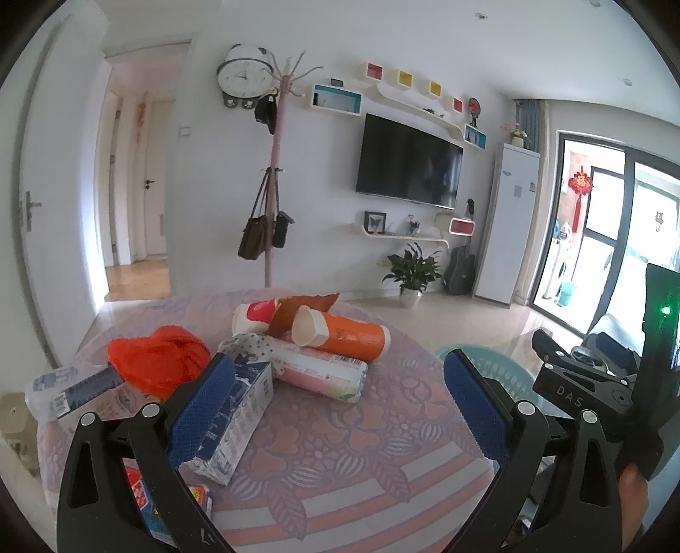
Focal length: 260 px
[INFO] range to the red-and-white cup seen at (255, 317): 355 mm
[INFO] the pink flowered cloth seen at (340, 451) ↔ the white-and-blue carton seen at (236, 421) distance: 100 mm
[INFO] the orange plastic bag seen at (160, 362) range from camera: 202 mm
[INFO] distance camera to the pink flowered cloth seen at (340, 451): 208 mm
[INFO] the spot at pixel (505, 192) minus the orange canister seen at (344, 334) depth: 1804 mm
[INFO] sensor-to-white-and-blue carton seen at (236, 421) distance: 183 mm
